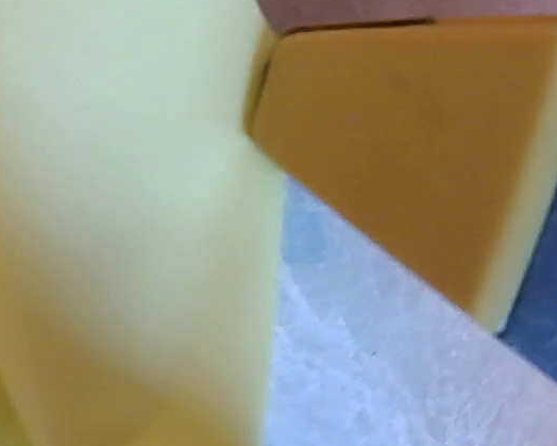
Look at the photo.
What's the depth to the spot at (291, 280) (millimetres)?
about 137 millimetres
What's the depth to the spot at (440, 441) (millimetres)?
about 210 millimetres
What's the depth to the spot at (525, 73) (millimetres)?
about 71 millimetres
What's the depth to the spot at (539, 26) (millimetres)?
about 71 millimetres
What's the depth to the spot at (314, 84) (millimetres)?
about 84 millimetres
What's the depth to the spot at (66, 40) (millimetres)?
about 74 millimetres
